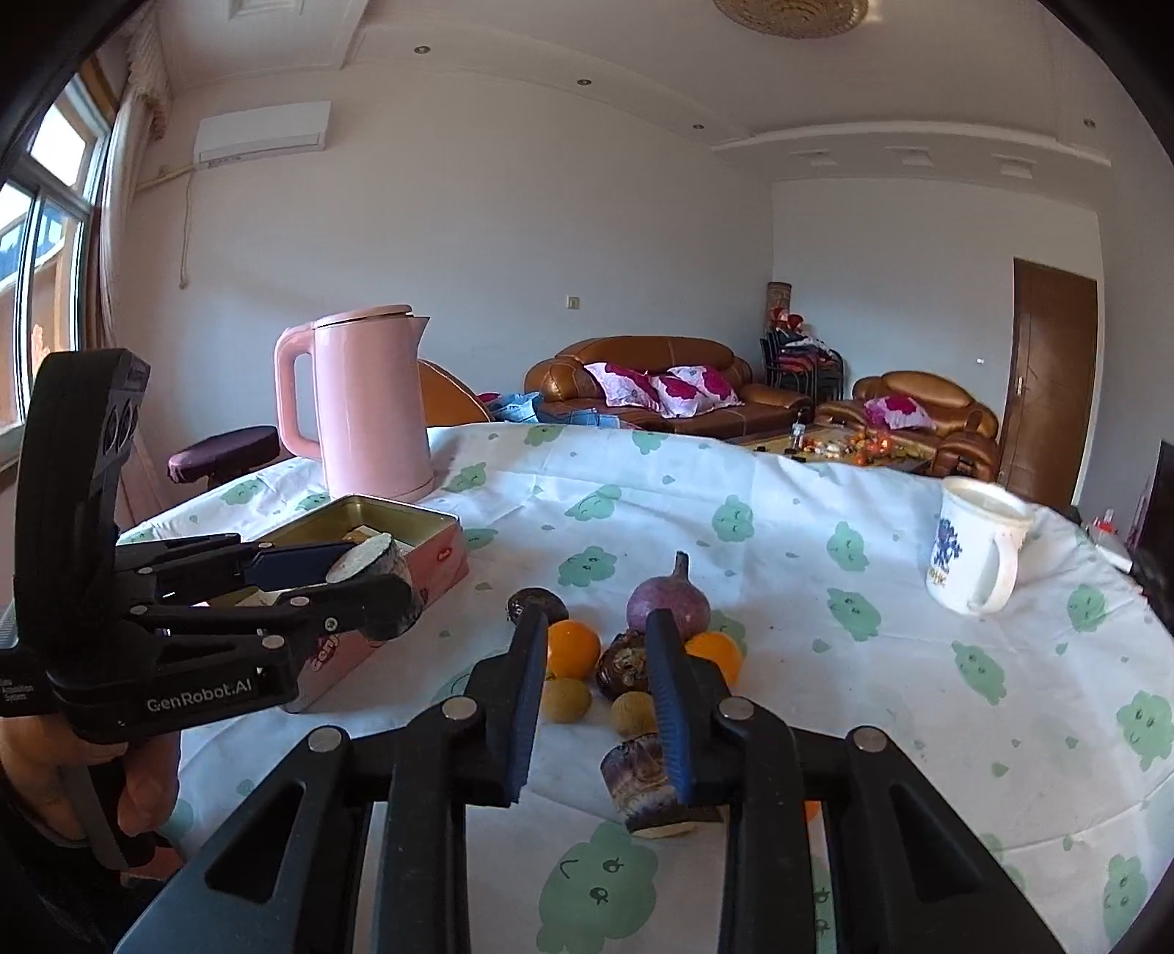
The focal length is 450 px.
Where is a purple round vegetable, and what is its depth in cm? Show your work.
Pixel: (674, 594)
Opposite edges: (627, 619), (697, 588)
Size in pixels = √((697 - 627)² + (619 - 588)²) = 77 px
Physical size ≈ 4.6 cm
Distance from the camera = focal length · physical size / size in pixels = 450 · 4.6 / 77 = 26.9 cm
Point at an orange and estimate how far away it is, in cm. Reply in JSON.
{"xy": [715, 647], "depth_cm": 23.2}
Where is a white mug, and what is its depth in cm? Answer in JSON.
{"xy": [955, 574], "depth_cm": 27.9}
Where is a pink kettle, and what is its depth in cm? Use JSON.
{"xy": [373, 435], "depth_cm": 45.4}
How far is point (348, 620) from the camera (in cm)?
13.7
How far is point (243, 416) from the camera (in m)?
1.86
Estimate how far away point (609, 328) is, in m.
3.13
